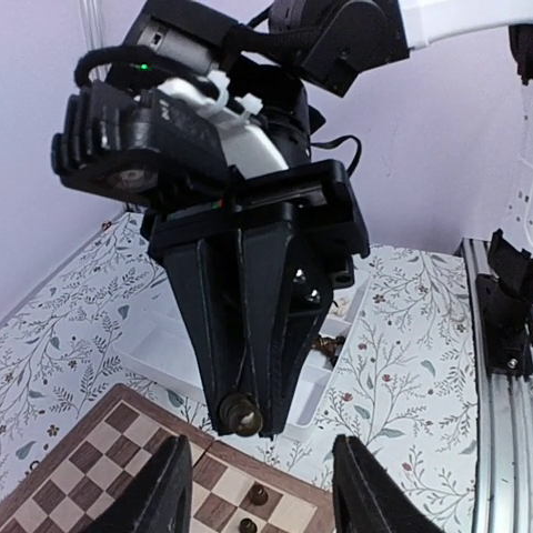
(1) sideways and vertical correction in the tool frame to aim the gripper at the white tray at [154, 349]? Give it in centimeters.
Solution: 14.3cm to the left / 22.6cm down
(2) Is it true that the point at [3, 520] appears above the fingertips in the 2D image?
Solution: no
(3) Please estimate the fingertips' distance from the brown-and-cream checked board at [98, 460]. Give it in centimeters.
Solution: roughly 32.7cm
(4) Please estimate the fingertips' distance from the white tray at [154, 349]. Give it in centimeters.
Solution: roughly 41.9cm
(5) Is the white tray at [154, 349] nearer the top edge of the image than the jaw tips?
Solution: yes
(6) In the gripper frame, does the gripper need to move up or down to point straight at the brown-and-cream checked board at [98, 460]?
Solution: down
